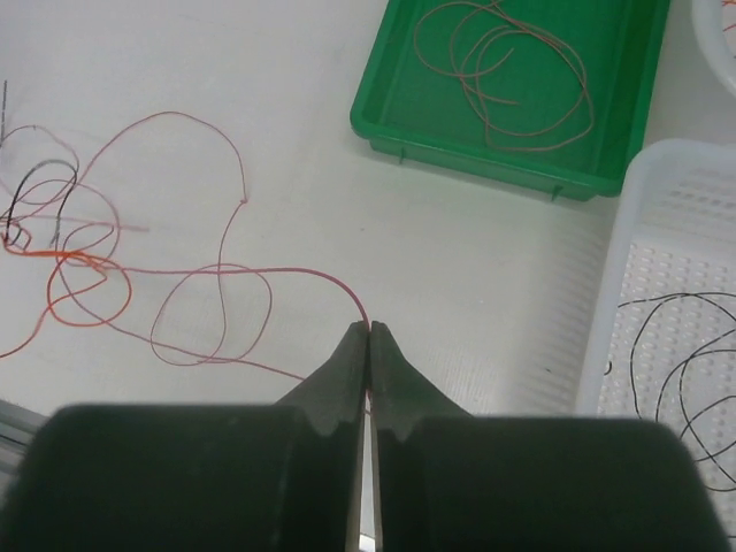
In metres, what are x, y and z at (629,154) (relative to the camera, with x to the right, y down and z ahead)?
(0.218, -0.107, 0.373)

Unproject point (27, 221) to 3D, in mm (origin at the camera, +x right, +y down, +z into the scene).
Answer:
(-358, -63, 464)

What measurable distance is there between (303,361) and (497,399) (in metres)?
0.178

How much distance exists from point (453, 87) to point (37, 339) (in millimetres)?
487

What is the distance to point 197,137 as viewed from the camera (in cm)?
47.1

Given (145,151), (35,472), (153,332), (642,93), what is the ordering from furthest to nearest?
(145,151) > (153,332) > (642,93) > (35,472)

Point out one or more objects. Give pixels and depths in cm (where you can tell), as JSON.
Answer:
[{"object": "red cable", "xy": [283, 270]}, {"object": "white perforated basket", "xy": [667, 230], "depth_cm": 39.7}]

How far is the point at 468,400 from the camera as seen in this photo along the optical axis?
1.299ft

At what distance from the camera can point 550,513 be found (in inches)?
1.13

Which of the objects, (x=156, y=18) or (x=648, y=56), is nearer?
(x=648, y=56)

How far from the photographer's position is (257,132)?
467 millimetres

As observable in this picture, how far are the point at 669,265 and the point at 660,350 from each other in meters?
0.079

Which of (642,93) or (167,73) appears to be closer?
(642,93)

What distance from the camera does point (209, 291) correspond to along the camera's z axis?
0.434 m

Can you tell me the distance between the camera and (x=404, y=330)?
41.3 centimetres

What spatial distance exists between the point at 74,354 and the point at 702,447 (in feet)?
1.874

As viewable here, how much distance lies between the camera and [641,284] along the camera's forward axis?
0.403 metres

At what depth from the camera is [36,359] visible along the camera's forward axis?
1.417ft
